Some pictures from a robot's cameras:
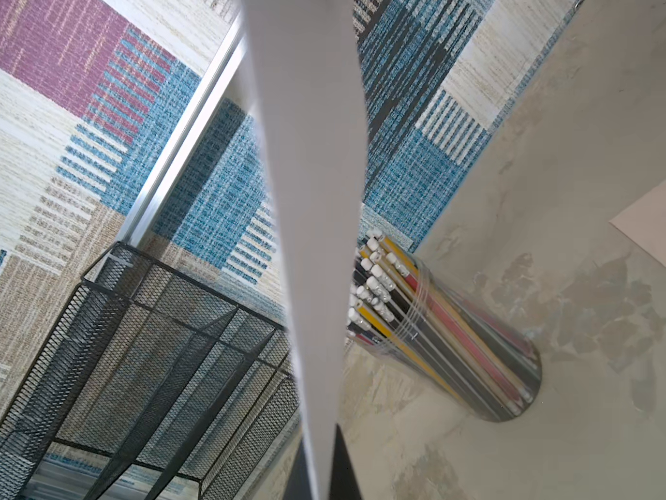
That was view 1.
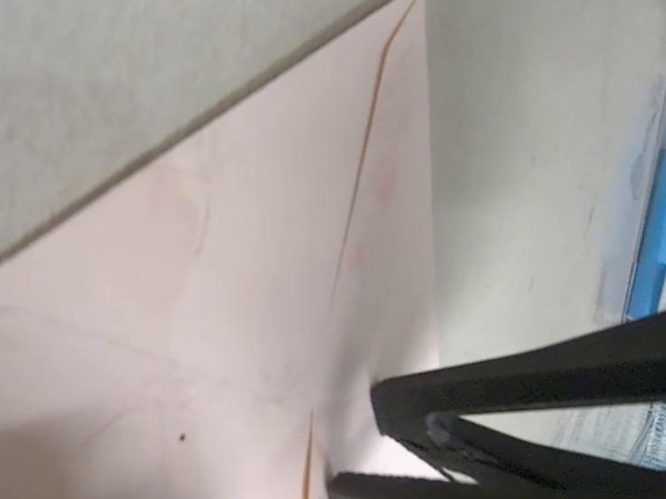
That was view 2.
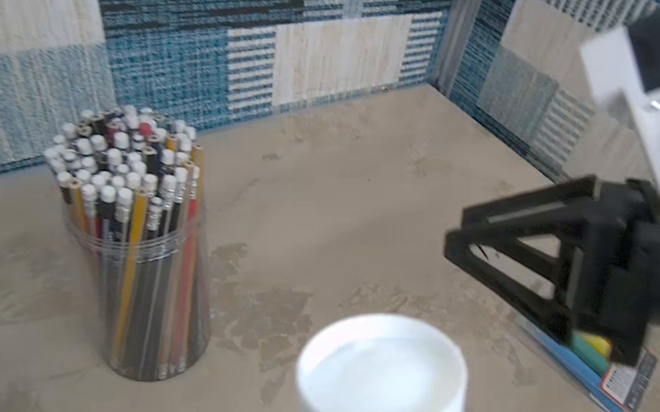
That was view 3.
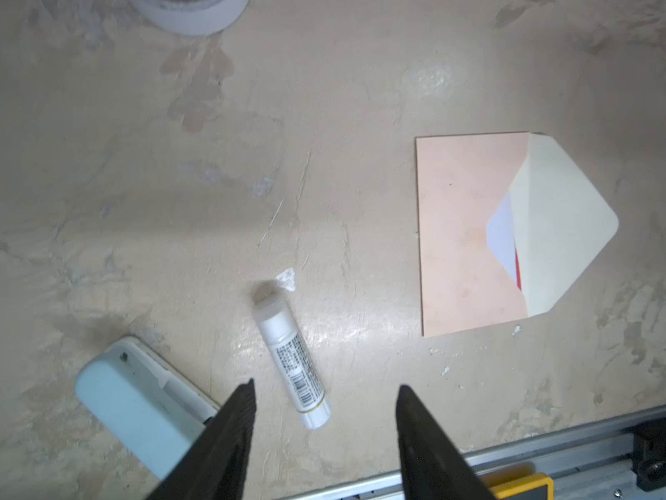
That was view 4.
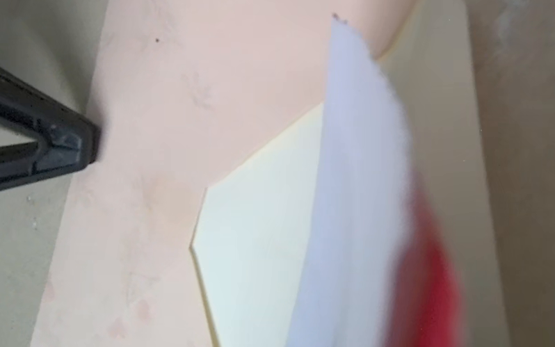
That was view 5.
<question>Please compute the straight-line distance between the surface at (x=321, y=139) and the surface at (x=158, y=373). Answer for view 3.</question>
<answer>Around 38.0 centimetres</answer>
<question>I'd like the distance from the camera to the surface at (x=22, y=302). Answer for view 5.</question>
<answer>Around 20.9 centimetres</answer>
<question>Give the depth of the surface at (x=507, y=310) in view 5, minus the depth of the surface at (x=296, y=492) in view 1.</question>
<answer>3.2 centimetres</answer>
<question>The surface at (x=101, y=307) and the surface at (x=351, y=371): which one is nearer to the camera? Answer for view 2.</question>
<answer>The surface at (x=101, y=307)</answer>
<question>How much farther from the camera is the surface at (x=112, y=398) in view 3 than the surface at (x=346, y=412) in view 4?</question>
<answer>12.3 centimetres</answer>
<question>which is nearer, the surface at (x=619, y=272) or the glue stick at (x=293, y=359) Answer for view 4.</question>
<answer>The glue stick at (x=293, y=359)</answer>
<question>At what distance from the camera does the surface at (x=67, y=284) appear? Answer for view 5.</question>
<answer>Around 18.9 centimetres</answer>
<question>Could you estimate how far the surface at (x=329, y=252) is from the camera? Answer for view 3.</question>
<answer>Around 51.6 centimetres</answer>
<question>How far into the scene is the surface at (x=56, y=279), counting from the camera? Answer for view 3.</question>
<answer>Around 44.0 centimetres</answer>
